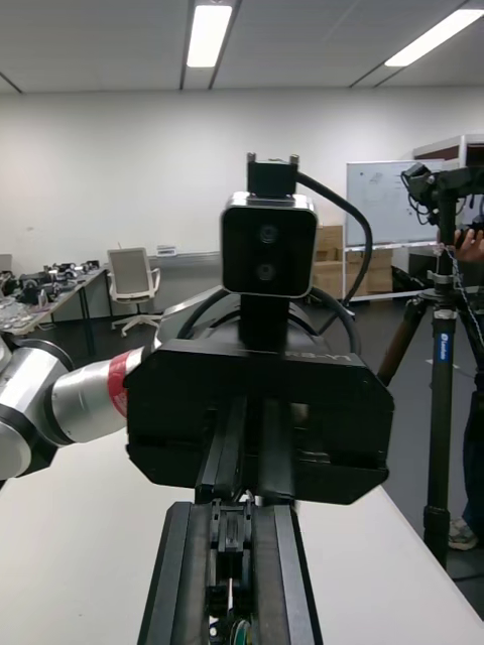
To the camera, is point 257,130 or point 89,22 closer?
point 89,22

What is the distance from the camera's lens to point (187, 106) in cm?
474.3

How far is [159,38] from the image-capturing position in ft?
11.42

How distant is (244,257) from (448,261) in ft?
2.75

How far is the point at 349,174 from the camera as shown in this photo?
439.0cm

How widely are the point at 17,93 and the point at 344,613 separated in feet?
18.36

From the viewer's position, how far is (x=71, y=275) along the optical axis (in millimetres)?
3893

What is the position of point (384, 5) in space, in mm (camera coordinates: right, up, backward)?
(1228, 2640, -3248)

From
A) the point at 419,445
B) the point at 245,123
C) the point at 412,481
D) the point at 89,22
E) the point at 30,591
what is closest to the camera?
the point at 30,591

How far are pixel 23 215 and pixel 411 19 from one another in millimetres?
4526

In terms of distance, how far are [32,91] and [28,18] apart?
1.52 meters

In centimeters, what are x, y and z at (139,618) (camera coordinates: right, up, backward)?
(-12.4, -37.7, -50.1)

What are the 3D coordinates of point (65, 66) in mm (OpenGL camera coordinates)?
(-1690, 2544, -3863)

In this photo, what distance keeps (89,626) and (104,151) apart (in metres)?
5.06

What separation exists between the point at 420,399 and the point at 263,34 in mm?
3428

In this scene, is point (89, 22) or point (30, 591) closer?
point (30, 591)

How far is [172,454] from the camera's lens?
175mm

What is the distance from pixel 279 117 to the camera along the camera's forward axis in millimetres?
4924

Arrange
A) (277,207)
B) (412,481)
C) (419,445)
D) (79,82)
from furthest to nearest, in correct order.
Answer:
(79,82)
(419,445)
(412,481)
(277,207)

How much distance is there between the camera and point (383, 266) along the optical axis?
507.9 centimetres

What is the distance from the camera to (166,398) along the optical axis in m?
0.17

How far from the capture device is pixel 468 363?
10.400 feet

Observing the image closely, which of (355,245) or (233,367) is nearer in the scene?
(233,367)
